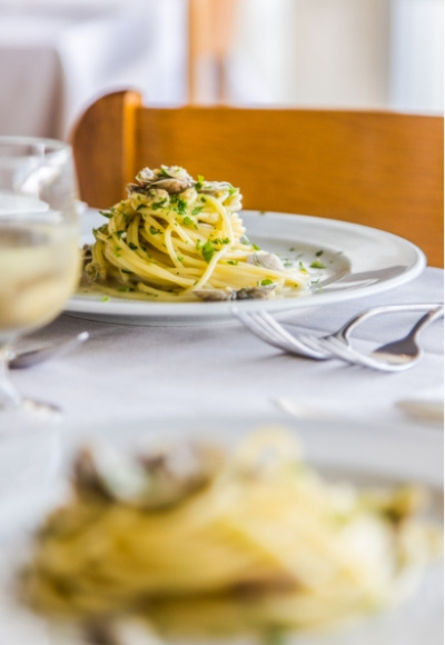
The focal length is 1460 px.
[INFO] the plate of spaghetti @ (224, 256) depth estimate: 1012 mm.
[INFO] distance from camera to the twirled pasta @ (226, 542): 529 mm.
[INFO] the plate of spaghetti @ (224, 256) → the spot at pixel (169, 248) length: 42 mm.
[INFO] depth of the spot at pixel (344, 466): 589 mm.
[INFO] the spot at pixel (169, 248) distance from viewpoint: 1027 mm.
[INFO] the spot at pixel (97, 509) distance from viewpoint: 539 mm.
